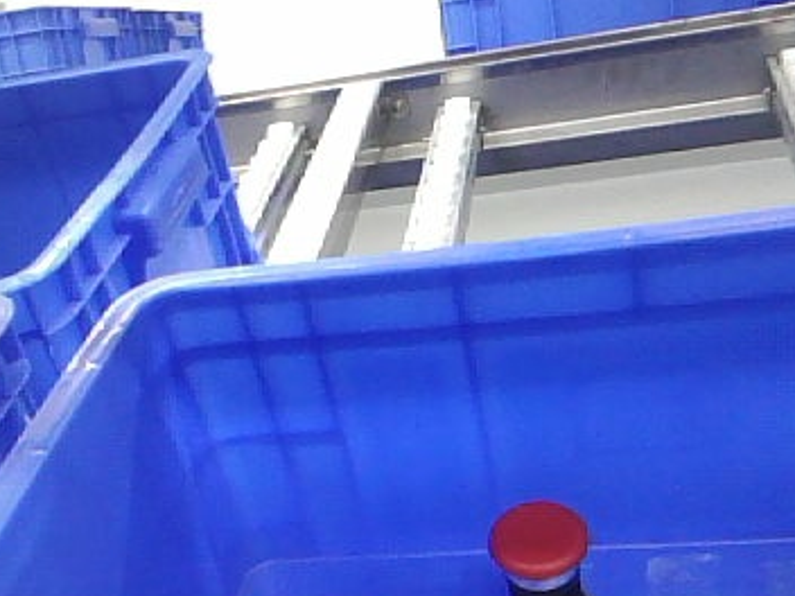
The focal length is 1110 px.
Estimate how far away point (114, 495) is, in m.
0.43
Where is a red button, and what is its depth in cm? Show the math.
Location: (538, 538)
Edges: (491, 540), (588, 540)
Apparent size = 588 - 491 = 97 px
Physical size: about 3.7 cm
Depth = focal length * physical size / apparent size = 1110 * 3.7 / 97 = 42.3 cm
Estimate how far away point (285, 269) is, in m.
0.46
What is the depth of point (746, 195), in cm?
93.9
